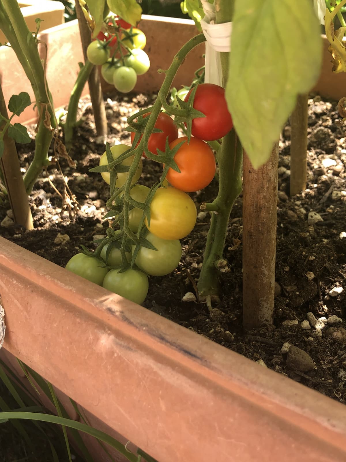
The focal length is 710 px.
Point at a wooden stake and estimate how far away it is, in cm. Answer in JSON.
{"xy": [259, 240], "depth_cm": 42.0}
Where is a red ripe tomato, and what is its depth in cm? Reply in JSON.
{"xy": [212, 112], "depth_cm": 38.0}
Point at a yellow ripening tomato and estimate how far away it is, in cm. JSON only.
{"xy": [171, 214], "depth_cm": 39.2}
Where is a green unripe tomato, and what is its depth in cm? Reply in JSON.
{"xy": [159, 256], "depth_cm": 41.7}
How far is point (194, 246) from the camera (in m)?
0.555
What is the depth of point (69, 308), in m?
0.370
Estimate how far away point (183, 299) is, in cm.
49.7
